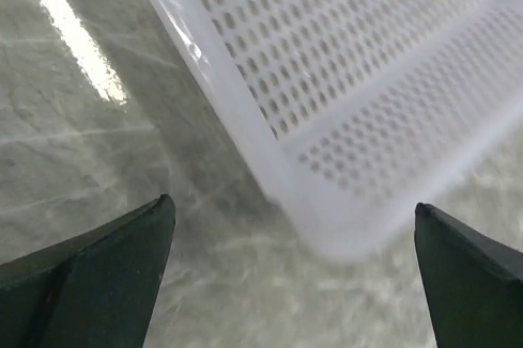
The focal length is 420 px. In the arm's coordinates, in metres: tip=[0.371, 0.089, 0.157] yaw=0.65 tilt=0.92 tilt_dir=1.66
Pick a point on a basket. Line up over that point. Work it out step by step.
Basket: at (365, 41)
Going straight down, the gripper lands at: (173, 161)
Gap right in the picture ≈ 0.152 m
Gap up in the picture ≈ 0.087 m
Picture right, in the arm's axes = (cos(yaw), sin(yaw)) = (cos(0.65), sin(0.65)) = (0.796, 0.605)
Picture up, in the arm's axes = (-sin(yaw), cos(yaw)) = (-0.605, 0.796)
Move = gap right × picture right + gap up × picture up = 0.152 × (0.796, 0.605) + 0.087 × (-0.605, 0.796) = (0.068, 0.161) m
Goal = tip + move = (0.371, 0.089) + (0.068, 0.161) = (0.439, 0.250) m
Length of the move = √(0.068² + 0.161²) = 0.175 m
Lined up before moving (within 0.02 m)? 0.175 ≥ 0.02, so no
